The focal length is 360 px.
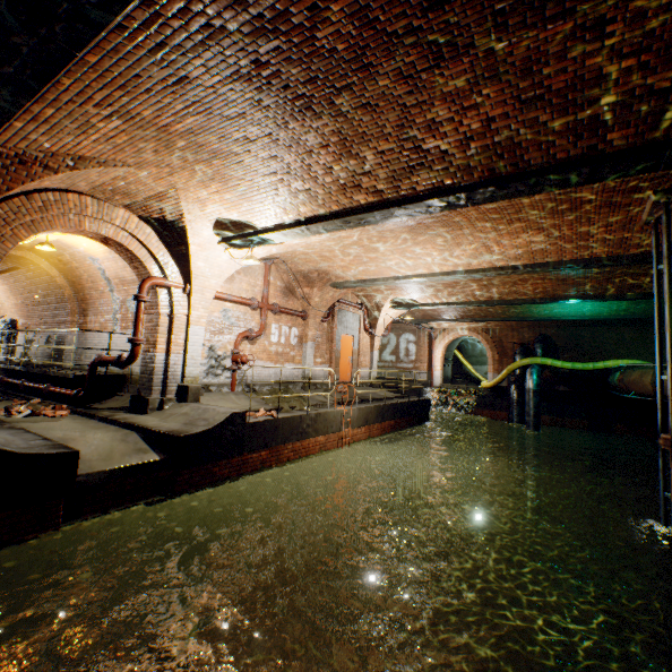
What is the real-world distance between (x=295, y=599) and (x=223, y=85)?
10953 millimetres

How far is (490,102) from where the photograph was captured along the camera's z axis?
4.35 metres

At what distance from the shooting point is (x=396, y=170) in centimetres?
575

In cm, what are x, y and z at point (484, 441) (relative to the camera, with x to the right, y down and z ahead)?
(884, 626, 2157)

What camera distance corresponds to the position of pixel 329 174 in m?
6.13

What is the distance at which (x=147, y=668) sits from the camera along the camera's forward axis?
265 inches

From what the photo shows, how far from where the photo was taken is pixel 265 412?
9.64 m

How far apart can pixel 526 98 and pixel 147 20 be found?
4119 mm

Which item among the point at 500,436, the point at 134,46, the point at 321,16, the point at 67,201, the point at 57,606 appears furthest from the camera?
the point at 500,436

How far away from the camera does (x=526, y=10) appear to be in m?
3.27

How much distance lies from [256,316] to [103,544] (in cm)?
709

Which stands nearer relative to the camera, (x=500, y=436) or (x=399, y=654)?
(x=399, y=654)

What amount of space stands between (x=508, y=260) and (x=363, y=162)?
5886 millimetres

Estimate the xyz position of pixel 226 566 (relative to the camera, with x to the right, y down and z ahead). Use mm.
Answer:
(-2387, 5032, 8042)

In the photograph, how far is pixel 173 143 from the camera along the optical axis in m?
5.66

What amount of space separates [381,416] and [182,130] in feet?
37.8

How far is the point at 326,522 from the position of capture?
11.2 meters

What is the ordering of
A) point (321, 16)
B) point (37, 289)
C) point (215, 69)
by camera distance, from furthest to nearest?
point (37, 289) → point (215, 69) → point (321, 16)

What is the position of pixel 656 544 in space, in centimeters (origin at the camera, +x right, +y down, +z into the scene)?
(1234, 801, 1400)

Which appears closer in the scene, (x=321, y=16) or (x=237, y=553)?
(x=321, y=16)

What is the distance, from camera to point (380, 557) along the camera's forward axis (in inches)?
475

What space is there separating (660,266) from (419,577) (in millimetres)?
10715

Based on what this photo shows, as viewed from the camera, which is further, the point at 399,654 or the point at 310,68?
the point at 399,654
